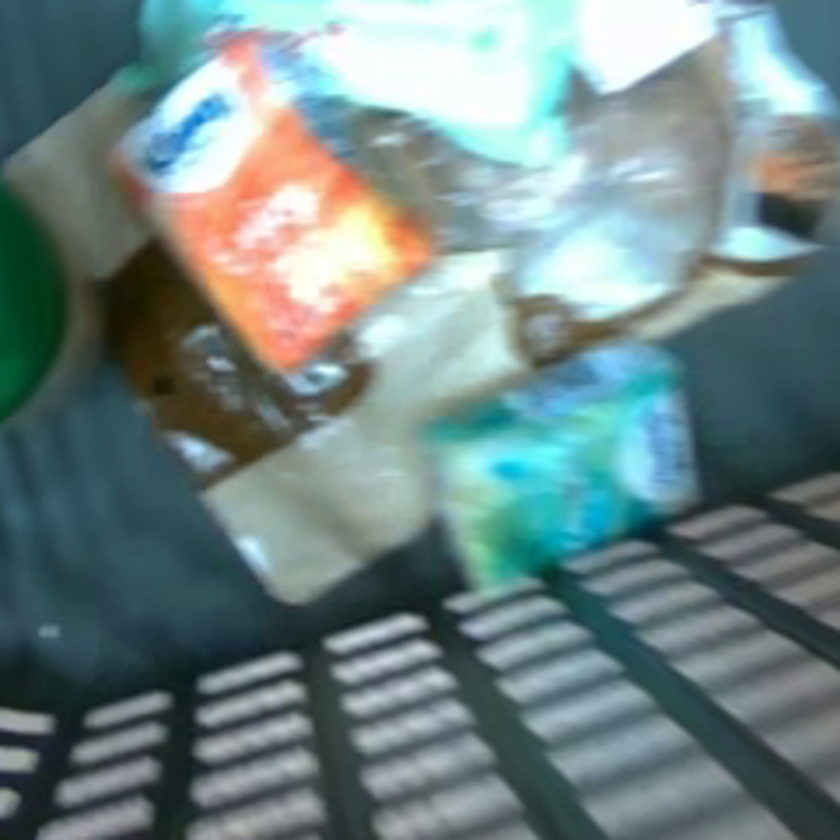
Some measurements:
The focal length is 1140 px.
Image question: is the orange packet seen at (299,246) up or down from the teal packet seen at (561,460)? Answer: up
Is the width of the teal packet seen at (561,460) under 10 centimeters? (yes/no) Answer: yes
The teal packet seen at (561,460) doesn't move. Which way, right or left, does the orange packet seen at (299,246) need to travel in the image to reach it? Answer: right
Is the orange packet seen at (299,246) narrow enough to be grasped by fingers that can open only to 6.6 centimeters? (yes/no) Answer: yes
